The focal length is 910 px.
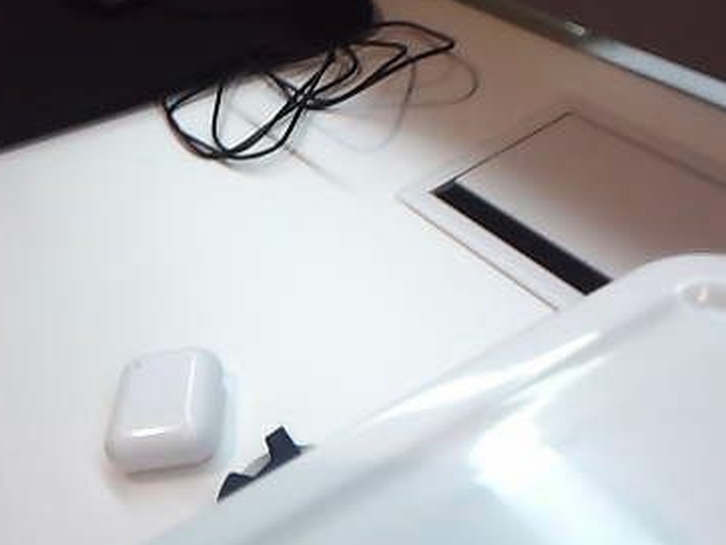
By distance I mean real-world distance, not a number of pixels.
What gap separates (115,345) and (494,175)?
200 mm

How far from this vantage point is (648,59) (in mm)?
508

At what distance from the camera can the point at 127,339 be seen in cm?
41.5

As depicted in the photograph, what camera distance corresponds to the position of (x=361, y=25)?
1.935 feet

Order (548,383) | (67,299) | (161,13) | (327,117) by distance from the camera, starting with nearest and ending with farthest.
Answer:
(548,383)
(67,299)
(327,117)
(161,13)

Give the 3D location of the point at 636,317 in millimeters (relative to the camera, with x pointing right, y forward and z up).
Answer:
(46, 154, -8)

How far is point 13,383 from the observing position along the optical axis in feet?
1.331

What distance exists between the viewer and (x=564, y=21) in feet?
1.700

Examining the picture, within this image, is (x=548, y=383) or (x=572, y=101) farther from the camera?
(x=572, y=101)

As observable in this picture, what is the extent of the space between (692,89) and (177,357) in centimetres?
29.7

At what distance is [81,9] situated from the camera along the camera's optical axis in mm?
649

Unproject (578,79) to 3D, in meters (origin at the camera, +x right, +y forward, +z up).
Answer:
(0.118, 0.508, 0.105)

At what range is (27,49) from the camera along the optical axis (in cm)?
61.4

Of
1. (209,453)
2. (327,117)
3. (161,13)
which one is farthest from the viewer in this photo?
(161,13)

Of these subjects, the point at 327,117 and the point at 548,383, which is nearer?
the point at 548,383

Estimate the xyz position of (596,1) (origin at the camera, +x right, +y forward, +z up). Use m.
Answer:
(0.121, 0.484, 0.140)

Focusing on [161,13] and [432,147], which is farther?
[161,13]

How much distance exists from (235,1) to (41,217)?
0.684ft

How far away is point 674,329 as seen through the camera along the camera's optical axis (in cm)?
15.2

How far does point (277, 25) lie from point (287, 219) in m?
0.179

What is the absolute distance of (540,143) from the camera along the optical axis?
469 mm

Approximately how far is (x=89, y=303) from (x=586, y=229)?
0.777 feet

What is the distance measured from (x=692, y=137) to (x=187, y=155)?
0.888ft
